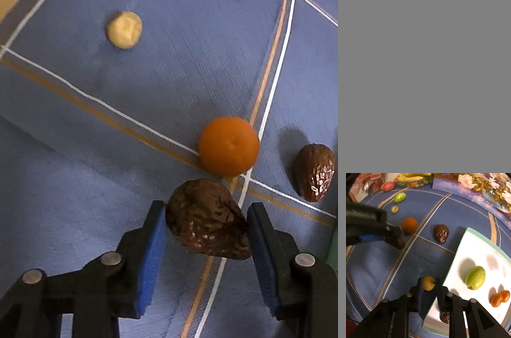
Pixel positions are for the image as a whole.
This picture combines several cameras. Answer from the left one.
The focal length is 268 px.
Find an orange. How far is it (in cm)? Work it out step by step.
Position in the image: (228, 146)
Endpoints: (198, 154), (259, 139)
Apparent size = √((259 - 198)² + (154 - 139)²) = 63 px
Real size ≈ 3.8 cm
Depth = focal length · real size / apparent size = 268 · 3.8 / 63 = 16.2 cm
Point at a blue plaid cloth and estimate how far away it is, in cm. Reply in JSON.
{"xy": [25, 135], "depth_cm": 13.7}
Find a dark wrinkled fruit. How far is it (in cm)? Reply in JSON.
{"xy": [209, 220], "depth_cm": 11.1}
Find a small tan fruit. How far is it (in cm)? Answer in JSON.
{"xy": [123, 29], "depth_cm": 16.0}
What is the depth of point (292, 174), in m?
0.201
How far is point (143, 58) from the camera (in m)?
0.177
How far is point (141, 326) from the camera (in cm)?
13.4
